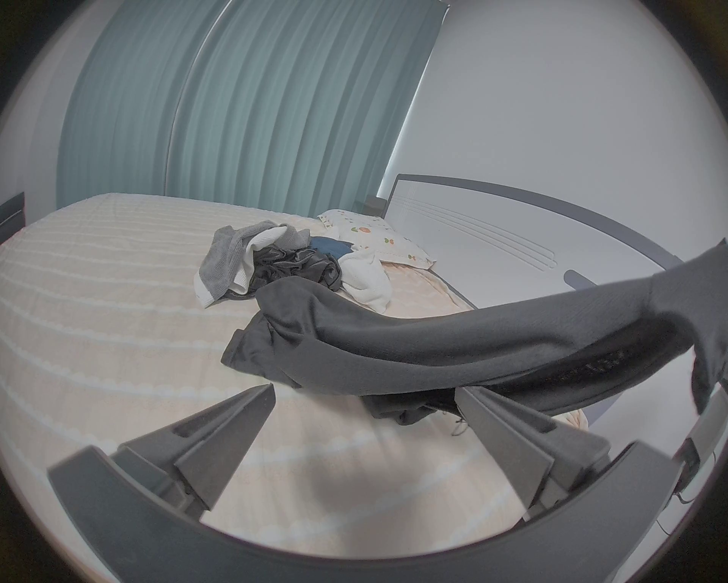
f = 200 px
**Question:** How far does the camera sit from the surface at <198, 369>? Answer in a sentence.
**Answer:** The depth at the surface at <198, 369> is 19.5 centimeters.

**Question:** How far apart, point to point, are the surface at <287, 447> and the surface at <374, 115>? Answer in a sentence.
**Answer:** The distance separating the surface at <287, 447> and the surface at <374, 115> is roughly 188.8 centimeters.

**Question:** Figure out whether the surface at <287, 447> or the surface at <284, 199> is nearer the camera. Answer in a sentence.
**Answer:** Of the surface at <284, 199> and the surface at <287, 447>, the camera is closer to the surface at <287, 447>.

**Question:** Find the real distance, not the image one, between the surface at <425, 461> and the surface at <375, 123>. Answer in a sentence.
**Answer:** distance from the surface at <425, 461> to the surface at <375, 123> is roughly 188.2 centimeters

